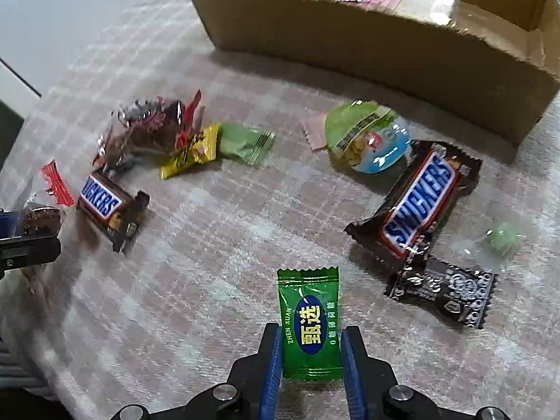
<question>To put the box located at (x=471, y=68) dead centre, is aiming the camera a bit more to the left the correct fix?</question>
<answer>No</answer>
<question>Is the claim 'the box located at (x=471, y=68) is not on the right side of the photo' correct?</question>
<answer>No</answer>
